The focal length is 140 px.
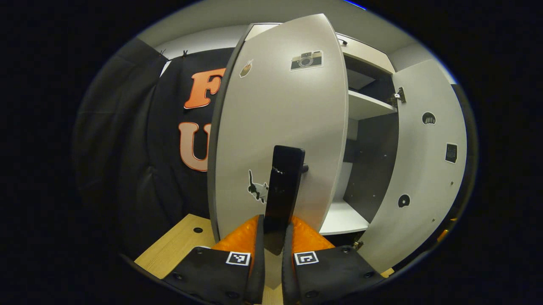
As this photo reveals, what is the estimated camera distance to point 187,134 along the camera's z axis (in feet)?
1.666

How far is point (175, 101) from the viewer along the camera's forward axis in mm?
484

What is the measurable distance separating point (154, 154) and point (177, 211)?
37.6 centimetres

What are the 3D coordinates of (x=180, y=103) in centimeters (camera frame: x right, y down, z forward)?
(-41.7, -26.8, 48.7)

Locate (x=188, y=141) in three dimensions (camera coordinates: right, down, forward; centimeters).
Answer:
(-35.9, -6.3, 51.6)

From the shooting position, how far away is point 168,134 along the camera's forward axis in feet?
1.678

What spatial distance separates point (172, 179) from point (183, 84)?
0.540 metres

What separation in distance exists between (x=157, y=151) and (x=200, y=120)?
12.53 inches

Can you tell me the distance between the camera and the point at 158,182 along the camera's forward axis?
0.525m

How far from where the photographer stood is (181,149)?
0.525 metres

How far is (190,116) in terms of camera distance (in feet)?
1.630

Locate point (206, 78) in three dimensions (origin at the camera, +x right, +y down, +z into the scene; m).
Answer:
(-0.287, -0.385, 0.464)

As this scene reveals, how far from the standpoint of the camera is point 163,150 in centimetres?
52.4

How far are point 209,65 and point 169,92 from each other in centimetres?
25.2

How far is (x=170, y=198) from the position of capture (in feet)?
1.807

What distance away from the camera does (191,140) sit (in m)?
0.514
